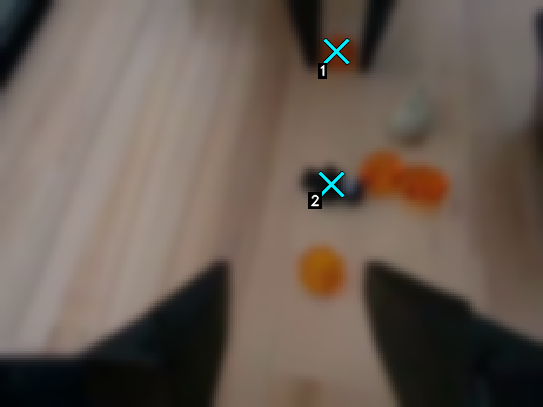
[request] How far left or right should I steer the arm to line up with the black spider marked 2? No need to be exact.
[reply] Right: 22 mm
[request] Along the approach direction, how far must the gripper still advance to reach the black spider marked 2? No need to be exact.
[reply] Approximately 105 mm
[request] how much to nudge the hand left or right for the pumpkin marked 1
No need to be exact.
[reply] Right: 33 mm
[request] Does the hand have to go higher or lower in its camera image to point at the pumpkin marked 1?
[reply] Up
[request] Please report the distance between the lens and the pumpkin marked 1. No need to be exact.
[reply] Approximately 254 mm
